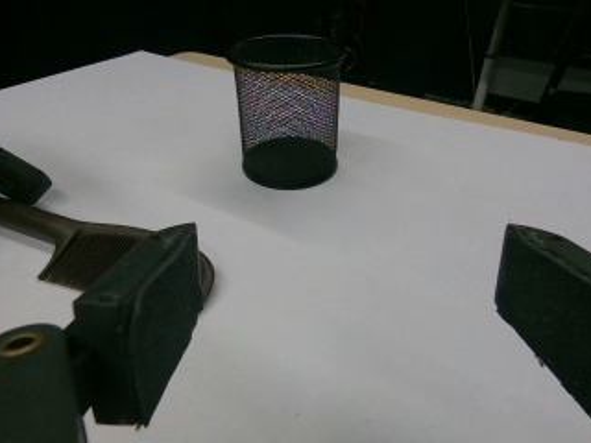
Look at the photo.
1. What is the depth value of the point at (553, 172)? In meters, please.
0.337 meters
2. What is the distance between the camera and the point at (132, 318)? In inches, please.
2.5 inches
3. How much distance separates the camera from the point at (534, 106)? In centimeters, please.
168.8 centimeters
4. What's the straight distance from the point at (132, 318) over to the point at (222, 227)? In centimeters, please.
22.5 centimeters
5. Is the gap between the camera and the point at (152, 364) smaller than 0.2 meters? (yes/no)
Yes
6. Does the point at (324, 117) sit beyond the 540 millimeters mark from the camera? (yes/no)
No
